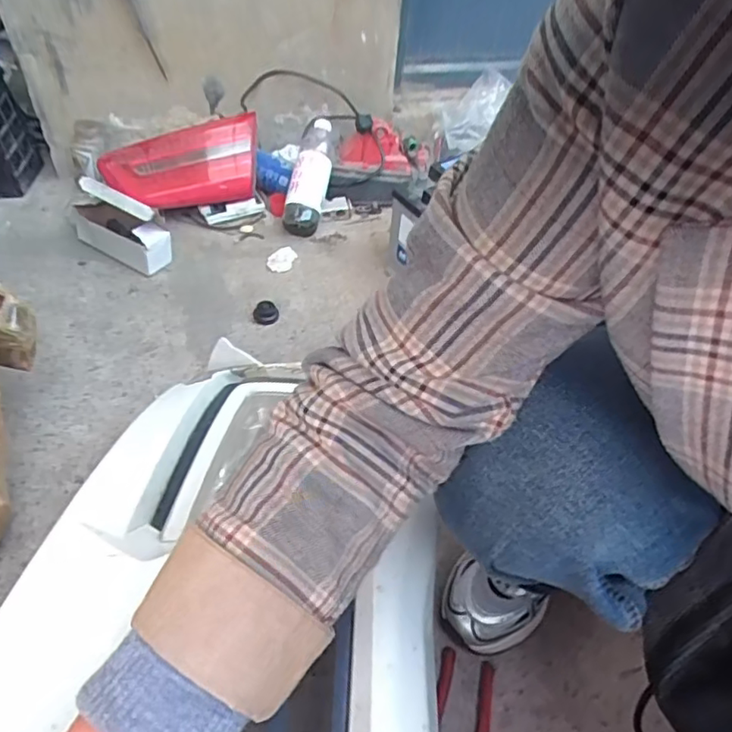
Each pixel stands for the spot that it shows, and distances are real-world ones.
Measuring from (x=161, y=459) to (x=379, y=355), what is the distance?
33.8cm

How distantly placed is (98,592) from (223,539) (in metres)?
0.196

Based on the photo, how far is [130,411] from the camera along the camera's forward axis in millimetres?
805

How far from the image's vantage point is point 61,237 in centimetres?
103.7

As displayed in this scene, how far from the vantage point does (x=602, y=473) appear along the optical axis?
0.275 metres

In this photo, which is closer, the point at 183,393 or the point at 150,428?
the point at 150,428

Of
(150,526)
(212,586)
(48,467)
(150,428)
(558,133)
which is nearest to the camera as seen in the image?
(558,133)

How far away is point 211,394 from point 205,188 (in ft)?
1.878

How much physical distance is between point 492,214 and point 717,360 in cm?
9.6

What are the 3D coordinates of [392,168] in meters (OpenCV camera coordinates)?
(0.053, -0.404, 1.202)

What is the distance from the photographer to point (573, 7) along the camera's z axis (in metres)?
0.196

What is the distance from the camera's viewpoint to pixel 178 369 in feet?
2.852

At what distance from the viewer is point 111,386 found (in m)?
0.832

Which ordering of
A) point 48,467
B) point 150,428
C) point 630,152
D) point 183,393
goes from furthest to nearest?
point 48,467 > point 183,393 > point 150,428 > point 630,152

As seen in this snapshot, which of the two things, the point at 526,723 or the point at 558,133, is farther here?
the point at 526,723

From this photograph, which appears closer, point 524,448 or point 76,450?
point 524,448

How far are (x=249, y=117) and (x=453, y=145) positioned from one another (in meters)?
0.419

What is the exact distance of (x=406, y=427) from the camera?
276mm

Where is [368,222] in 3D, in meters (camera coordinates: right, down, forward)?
(0.005, -0.289, 1.183)

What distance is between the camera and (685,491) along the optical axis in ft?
0.997

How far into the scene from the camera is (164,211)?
106.6 cm

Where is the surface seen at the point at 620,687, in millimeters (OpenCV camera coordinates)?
(267, 337, 616)

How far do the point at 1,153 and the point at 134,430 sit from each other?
0.780m
